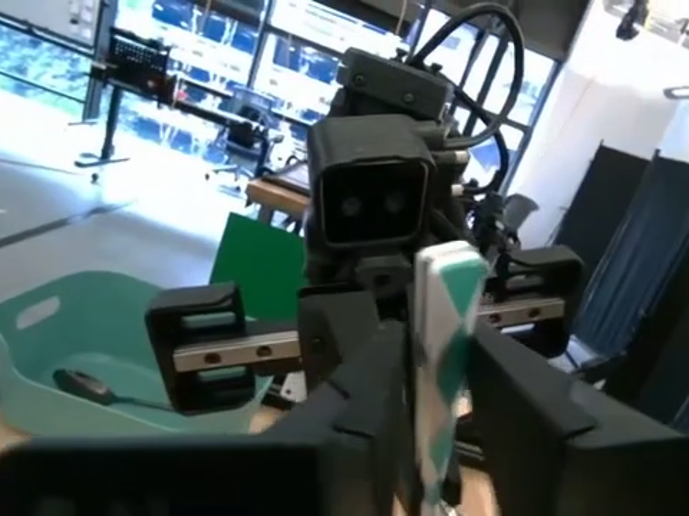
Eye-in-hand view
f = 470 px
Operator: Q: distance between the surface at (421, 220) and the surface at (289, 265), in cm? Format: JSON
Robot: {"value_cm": 173.3}
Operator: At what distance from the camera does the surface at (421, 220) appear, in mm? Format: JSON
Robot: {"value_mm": 200}
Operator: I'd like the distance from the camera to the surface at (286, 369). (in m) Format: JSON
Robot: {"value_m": 0.203}
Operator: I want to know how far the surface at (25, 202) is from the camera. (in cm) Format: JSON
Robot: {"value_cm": 316.3}
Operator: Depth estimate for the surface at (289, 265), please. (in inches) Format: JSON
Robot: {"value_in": 75.3}
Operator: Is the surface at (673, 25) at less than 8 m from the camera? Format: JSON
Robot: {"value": true}
